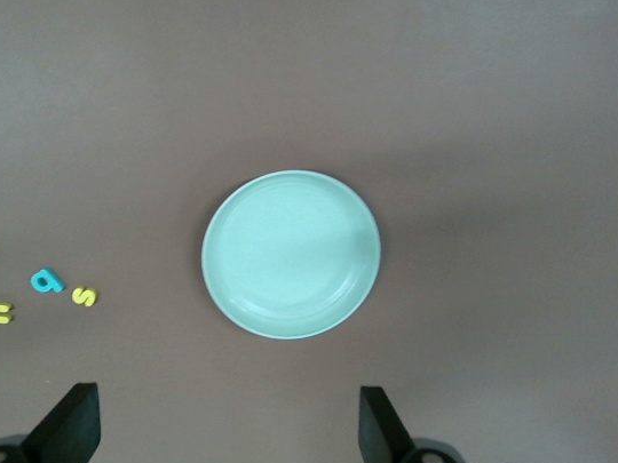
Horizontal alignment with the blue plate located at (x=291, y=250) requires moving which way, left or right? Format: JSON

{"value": "right"}

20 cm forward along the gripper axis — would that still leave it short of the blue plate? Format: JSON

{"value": true}

